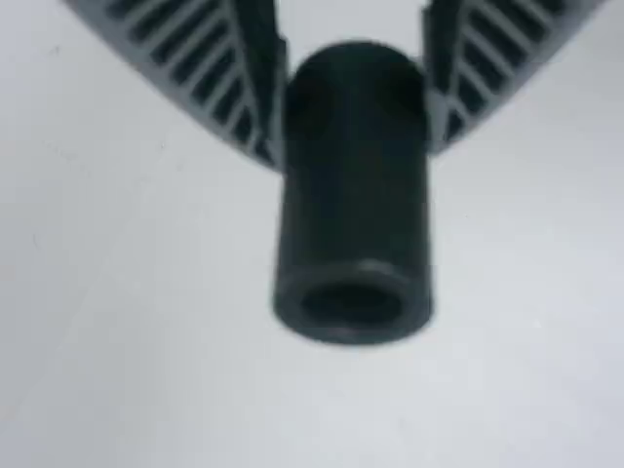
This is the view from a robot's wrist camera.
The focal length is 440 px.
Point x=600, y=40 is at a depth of 31.2 centimetres.
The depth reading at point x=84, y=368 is 28.1 centimetres.
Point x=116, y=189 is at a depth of 28.2 centimetres.
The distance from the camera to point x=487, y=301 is 30.5 centimetres.
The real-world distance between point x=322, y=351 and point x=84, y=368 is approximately 15.2 centimetres.
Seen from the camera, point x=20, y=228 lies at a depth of 27.8 centimetres.
